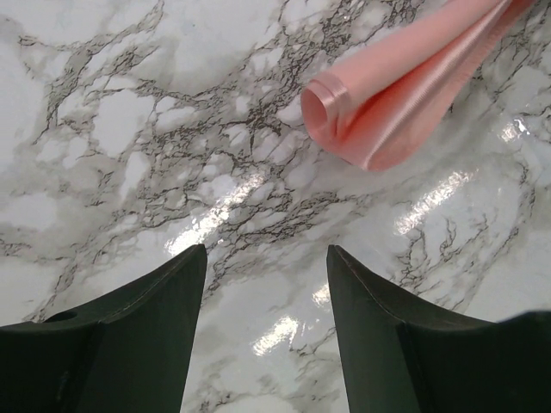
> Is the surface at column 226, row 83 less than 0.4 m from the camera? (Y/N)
Y
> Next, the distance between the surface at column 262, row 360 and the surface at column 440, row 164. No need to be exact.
about 0.22 m
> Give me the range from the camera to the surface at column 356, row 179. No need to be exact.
about 0.28 m
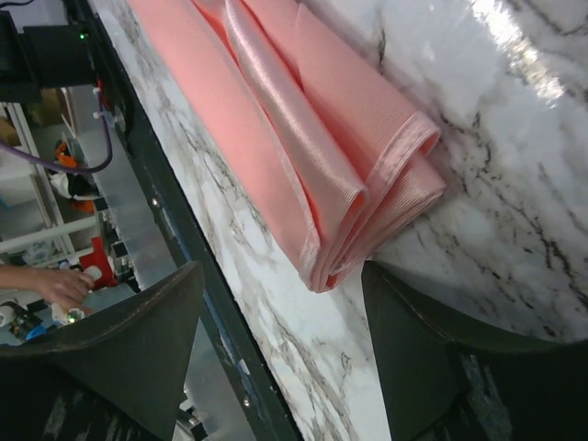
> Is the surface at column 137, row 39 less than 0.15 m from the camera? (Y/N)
N
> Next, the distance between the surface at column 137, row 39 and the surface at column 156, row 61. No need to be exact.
about 0.04 m
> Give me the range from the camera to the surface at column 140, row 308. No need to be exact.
about 0.10 m
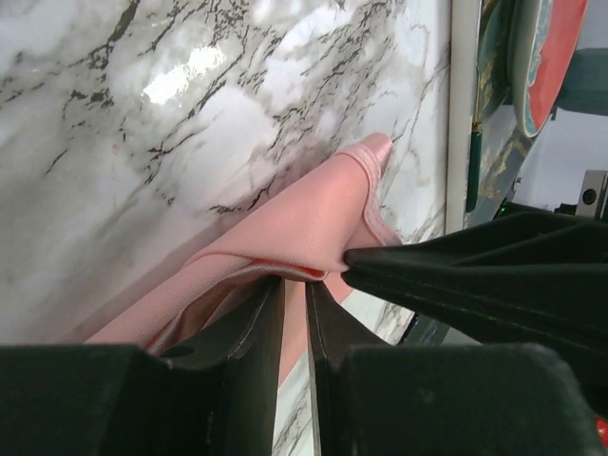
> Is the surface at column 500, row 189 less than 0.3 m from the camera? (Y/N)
N
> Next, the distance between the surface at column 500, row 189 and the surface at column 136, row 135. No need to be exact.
about 0.44 m
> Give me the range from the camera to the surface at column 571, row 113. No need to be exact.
about 0.62 m
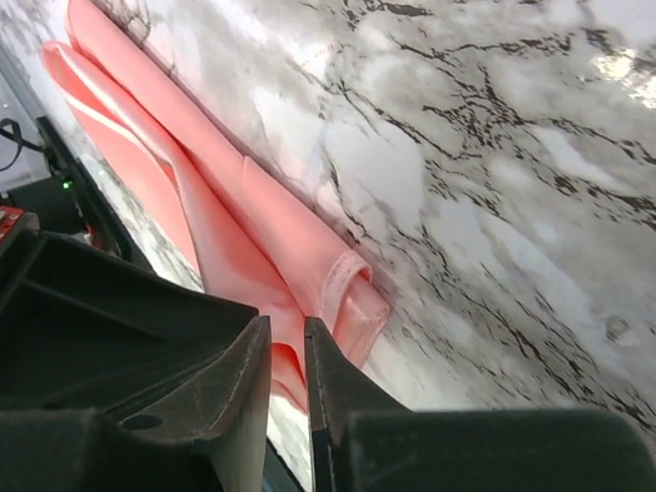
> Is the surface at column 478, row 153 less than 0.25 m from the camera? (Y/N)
Y
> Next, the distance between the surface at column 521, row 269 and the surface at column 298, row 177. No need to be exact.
about 0.09 m
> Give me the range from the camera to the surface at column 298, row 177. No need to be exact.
about 0.18 m
